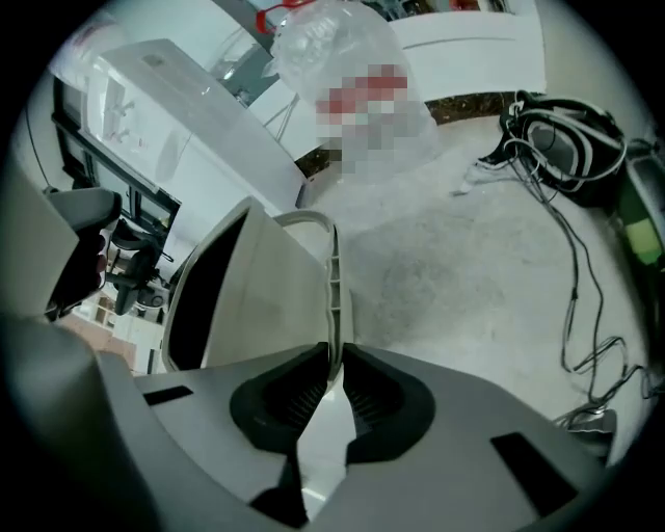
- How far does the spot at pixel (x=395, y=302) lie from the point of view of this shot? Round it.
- Roughly 0.24 metres
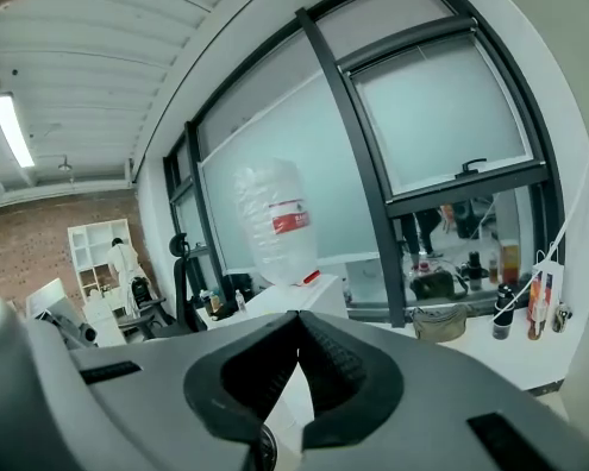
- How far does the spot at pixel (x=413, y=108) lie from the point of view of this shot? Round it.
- Roughly 0.69 metres
